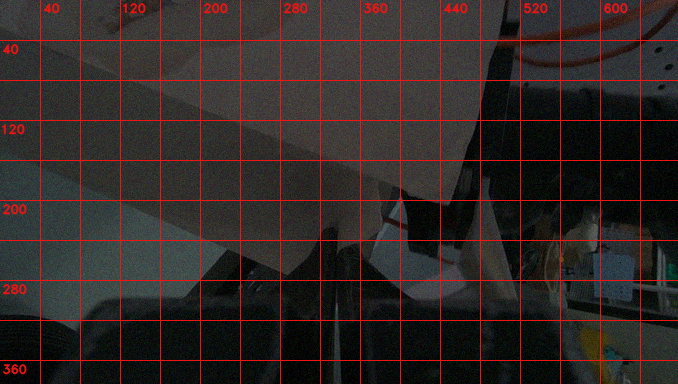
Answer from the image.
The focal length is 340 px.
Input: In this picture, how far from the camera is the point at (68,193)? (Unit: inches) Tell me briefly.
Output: Its depth is about 9.9 inches.
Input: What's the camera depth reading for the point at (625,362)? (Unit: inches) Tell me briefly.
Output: Somewhere near 108.3 inches.
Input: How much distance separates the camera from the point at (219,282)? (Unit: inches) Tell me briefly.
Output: Depth: 13.0 inches.
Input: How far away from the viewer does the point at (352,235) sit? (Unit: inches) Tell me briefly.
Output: Depth: 4.7 inches.
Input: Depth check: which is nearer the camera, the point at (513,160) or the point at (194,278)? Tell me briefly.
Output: The point at (513,160) is nearer the lens.
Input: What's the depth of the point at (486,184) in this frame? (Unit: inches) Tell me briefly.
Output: It's about 5.0 inches away.
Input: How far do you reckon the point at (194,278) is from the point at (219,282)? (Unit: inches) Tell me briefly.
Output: Somewhere around 1.0 inches.
